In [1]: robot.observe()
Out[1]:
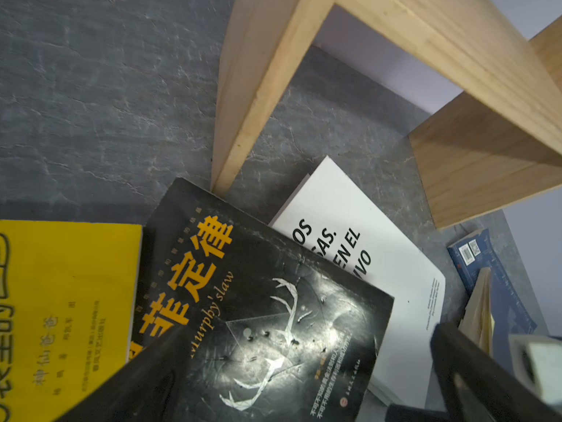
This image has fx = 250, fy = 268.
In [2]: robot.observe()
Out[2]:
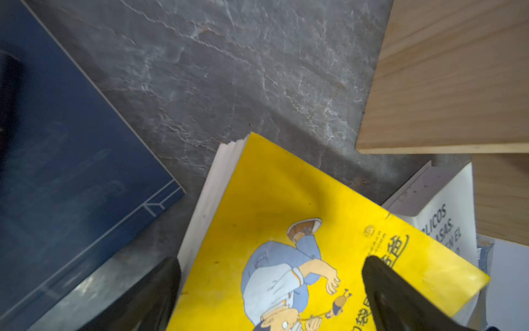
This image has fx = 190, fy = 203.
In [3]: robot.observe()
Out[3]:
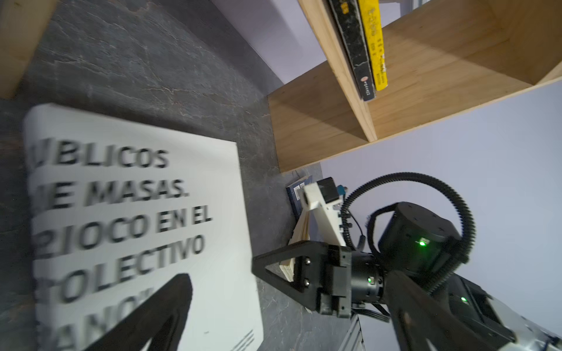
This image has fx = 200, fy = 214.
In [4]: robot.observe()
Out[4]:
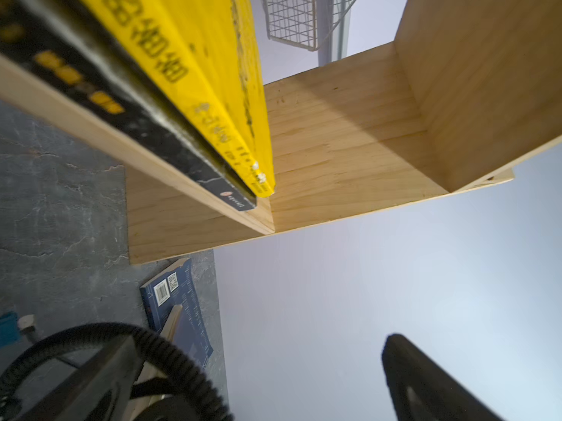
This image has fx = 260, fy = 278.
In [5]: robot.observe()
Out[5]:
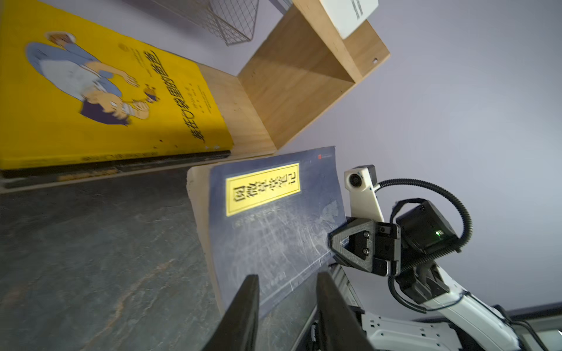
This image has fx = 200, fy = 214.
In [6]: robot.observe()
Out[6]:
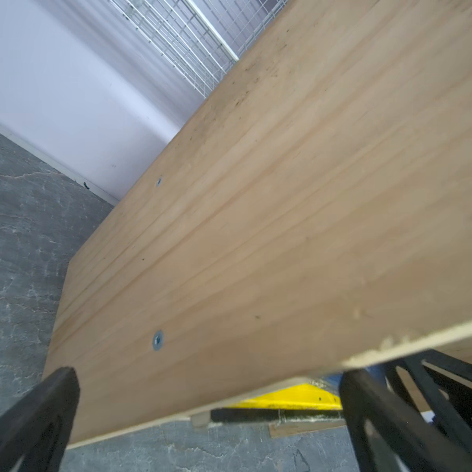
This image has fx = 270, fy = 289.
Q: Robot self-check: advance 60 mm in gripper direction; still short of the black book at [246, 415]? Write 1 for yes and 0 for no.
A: 0
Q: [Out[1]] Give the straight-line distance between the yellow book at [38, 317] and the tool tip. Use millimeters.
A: 181 mm
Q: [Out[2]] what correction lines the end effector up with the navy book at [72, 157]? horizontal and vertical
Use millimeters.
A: 89 mm to the left, 51 mm up
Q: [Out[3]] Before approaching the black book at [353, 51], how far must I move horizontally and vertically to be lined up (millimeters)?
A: 54 mm to the right, 98 mm up
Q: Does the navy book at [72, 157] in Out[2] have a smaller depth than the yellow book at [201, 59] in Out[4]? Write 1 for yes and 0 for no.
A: 0
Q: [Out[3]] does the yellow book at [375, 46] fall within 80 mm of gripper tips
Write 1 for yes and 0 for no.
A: 0
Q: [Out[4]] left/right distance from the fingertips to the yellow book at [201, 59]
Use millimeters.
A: 13 mm to the left
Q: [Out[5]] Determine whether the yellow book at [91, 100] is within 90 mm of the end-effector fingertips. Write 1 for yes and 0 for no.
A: 0
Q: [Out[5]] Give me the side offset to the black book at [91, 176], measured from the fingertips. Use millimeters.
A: 168 mm to the left
